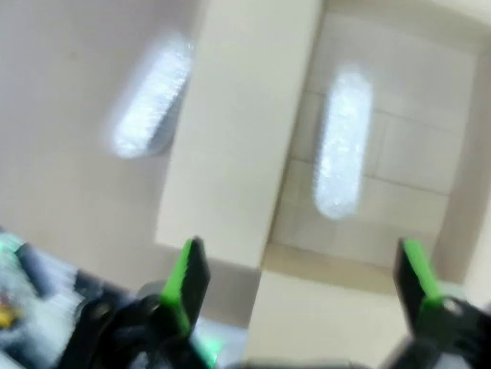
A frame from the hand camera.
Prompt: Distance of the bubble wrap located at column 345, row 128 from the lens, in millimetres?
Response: about 396 mm

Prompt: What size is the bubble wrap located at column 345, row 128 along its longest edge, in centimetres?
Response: about 18 cm

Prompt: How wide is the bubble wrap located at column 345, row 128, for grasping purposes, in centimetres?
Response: about 5 cm

